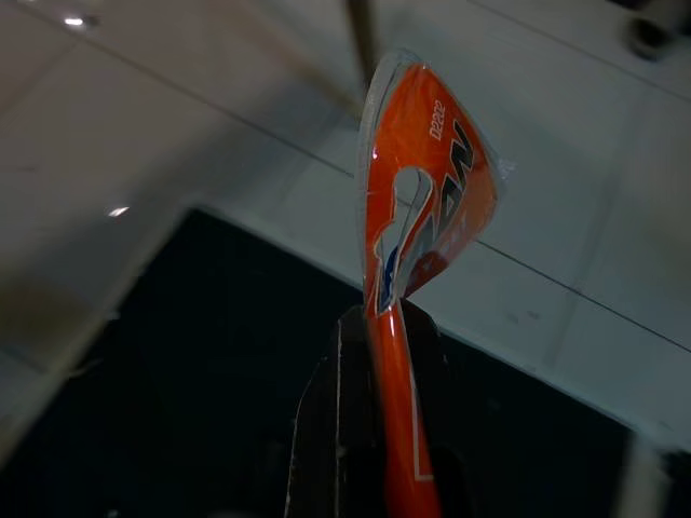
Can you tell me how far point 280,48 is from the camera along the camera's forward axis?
3.082ft

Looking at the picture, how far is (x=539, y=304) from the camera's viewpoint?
0.76 metres

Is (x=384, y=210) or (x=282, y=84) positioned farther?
(x=282, y=84)

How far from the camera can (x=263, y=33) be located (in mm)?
949

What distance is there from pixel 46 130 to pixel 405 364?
3.344 ft

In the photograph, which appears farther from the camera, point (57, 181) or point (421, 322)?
point (57, 181)

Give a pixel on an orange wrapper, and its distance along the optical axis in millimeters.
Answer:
(427, 183), 112 millimeters

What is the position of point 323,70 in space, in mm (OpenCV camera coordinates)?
(-46, -387, 924)

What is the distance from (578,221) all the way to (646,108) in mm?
332

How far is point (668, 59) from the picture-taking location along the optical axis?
98.0cm

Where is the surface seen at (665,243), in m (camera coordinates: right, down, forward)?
(0.614, -0.019, 0.832)

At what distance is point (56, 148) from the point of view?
2.789ft

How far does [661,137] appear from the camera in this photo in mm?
907

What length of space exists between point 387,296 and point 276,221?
75.0cm

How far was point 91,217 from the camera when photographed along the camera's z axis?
82.5 centimetres

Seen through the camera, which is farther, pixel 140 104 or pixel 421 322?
pixel 140 104

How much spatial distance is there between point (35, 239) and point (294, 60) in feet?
2.04

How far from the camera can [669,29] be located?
1.00m
